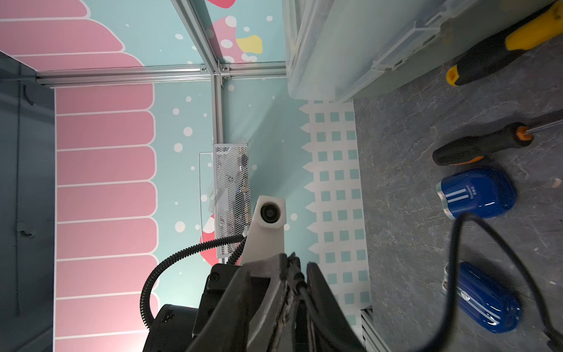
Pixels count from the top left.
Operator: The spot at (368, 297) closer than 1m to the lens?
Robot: yes
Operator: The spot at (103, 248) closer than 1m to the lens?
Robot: yes
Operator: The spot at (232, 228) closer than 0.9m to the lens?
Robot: yes
